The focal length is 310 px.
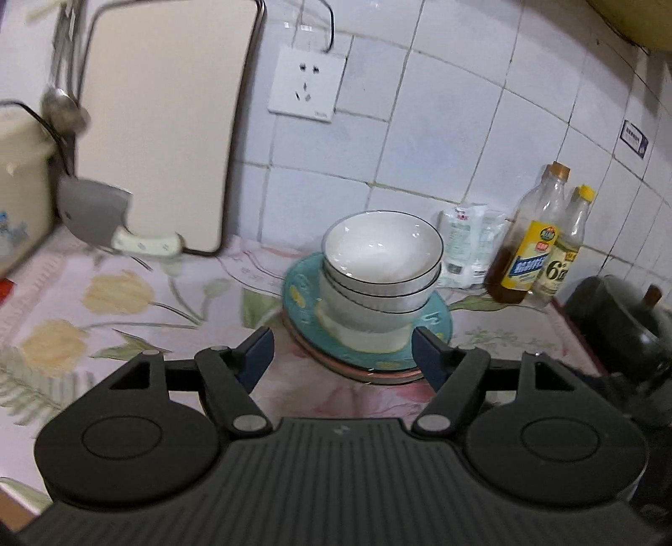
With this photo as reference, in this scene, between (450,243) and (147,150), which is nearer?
(147,150)

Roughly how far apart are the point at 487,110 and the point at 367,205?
23.7 centimetres

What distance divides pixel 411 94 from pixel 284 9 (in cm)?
20.7

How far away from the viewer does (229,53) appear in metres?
0.309

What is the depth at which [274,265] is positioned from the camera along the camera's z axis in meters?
0.442

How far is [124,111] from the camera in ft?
1.053

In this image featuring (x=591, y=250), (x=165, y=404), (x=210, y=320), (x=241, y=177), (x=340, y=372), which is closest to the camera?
(x=165, y=404)

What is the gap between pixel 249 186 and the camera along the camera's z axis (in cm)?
44.0

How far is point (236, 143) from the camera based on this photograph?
0.399m

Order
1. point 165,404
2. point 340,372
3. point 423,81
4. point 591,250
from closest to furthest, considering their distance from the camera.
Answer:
1. point 165,404
2. point 340,372
3. point 423,81
4. point 591,250

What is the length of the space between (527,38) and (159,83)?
52.5 cm

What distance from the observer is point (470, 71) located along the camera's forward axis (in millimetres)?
353

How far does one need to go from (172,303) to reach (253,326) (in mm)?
104

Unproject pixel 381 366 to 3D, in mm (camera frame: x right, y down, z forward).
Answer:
(43, 105, 293)

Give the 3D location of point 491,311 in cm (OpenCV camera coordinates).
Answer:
(25.3, 8.6, 46.6)

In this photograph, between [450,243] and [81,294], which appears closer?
[81,294]

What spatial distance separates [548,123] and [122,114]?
0.645 metres

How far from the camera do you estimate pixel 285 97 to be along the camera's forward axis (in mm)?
366

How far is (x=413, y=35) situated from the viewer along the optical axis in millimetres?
327

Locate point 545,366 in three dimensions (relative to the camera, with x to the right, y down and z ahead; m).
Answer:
(0.065, 0.033, 0.078)

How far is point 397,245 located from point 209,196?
0.825 feet

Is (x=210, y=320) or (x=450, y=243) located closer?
(x=210, y=320)

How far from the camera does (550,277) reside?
48.4 cm
